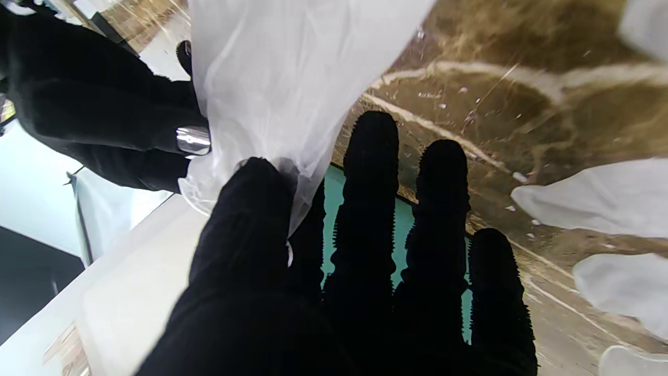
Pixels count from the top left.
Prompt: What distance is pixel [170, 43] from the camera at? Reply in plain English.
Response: From the lens, pixel [170, 43] is about 364 millimeters away.

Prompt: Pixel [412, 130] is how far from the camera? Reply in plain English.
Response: Pixel [412, 130] is at a depth of 158 millimeters.

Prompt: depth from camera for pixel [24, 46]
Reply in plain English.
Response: In camera coordinates, pixel [24, 46] has a depth of 130 millimeters.

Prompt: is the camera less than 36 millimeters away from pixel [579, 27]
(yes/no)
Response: No.

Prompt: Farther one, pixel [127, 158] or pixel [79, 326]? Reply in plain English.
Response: Between pixel [127, 158] and pixel [79, 326], the one lying at greater depth is pixel [79, 326].

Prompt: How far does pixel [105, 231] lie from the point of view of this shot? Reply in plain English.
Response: The depth at pixel [105, 231] is 1790 millimeters.

